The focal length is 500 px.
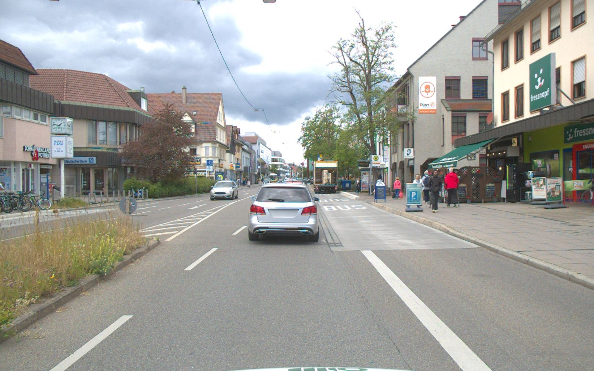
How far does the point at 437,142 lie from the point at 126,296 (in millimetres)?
39106

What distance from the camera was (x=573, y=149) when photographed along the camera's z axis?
2232cm

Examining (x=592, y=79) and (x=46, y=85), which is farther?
(x=46, y=85)

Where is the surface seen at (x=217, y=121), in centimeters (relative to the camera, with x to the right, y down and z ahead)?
(-1359, -936, 7987)

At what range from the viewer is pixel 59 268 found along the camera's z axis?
653cm

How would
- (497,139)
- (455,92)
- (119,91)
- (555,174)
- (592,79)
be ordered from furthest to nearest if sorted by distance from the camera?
(119,91)
(455,92)
(497,139)
(555,174)
(592,79)

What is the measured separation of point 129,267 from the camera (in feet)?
29.0

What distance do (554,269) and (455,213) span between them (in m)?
11.0

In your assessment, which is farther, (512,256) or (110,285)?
(512,256)

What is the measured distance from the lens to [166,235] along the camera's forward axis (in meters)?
13.7

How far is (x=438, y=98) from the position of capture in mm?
42784

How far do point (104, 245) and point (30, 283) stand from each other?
2461mm

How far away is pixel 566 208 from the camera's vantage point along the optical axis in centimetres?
1890

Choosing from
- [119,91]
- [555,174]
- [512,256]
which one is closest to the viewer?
[512,256]

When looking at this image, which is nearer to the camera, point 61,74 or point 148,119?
point 61,74

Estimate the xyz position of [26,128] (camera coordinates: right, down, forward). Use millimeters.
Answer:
(-21387, -3978, 38812)

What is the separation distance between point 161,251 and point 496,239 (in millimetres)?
7703

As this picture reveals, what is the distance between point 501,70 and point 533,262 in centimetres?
2430

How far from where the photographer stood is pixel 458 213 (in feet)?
62.7

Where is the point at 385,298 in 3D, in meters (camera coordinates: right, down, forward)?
(1.11, 1.48, 6.65)

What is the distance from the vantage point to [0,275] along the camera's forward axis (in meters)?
5.53

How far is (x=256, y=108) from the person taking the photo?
52.6 metres

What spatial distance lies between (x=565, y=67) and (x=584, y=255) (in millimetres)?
16709
